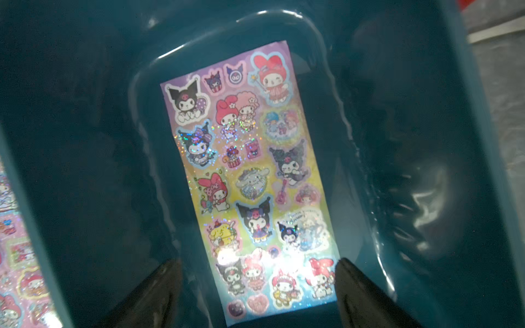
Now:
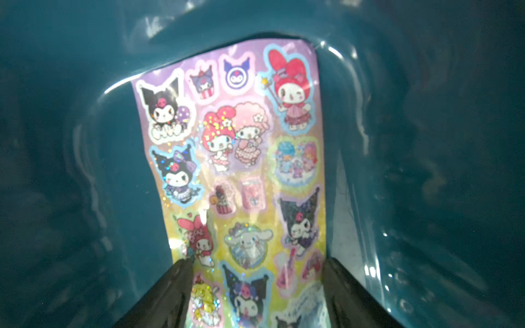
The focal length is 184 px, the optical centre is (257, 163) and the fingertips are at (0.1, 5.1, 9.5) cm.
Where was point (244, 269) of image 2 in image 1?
[252, 200]
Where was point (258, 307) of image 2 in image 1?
[266, 219]
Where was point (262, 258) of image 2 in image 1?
[264, 187]
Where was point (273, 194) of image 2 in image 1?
[266, 146]
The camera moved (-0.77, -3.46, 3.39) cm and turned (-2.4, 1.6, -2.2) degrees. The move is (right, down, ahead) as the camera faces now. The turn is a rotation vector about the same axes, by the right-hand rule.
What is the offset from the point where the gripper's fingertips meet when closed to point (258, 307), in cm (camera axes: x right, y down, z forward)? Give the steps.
In image 1: (266, 219)
Lens distortion: small
With the camera's turn undone = (266, 219) rotated by (2.4, -1.6, 2.2) degrees = (259, 211)
Disparity in y = 211 - 307 = -96 px
Pixels from centre = 211 - 163 = 48 px
Depth = (focal length × move down - pixels from centre × move ahead) / disparity = (184 × (-3.46) - 48 × 3.39) / (-96) = (-636.64 - 162.72) / (-96) = -799.36 / (-96) = 8.3 cm
Right of the camera ≈ 0.1 cm
Down from the camera ≈ 6.1 cm
Offset = (right, down, depth) - fingertips = (0.1, 6.1, 8.3) - (0.1, 5.1, 9.5) = (0.0, 1.0, -1.2) cm
Would closing now pinch that exact spot? yes
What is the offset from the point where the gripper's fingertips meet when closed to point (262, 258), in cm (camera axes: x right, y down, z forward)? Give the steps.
In image 1: (264, 187)
Lens distortion: small
With the camera's turn undone = (264, 187) rotated by (2.4, -1.6, 2.2) degrees = (258, 179)
Disparity in y = 179 - 258 = -79 px
Pixels from centre = 179 - 163 = 16 px
Depth = (focal length × move down - pixels from centre × move ahead) / disparity = (184 × (-3.46) - 16 × 3.39) / (-79) = (-636.64 - 54.24) / (-79) = -690.88 / (-79) = 8.7 cm
Right of the camera ≈ 0.3 cm
Down from the camera ≈ 4.2 cm
Offset = (right, down, depth) - fingertips = (0.3, 4.2, 8.7) - (0.1, 5.1, 9.5) = (0.2, -0.9, -0.8) cm
Would closing now pinch that exact spot? maybe
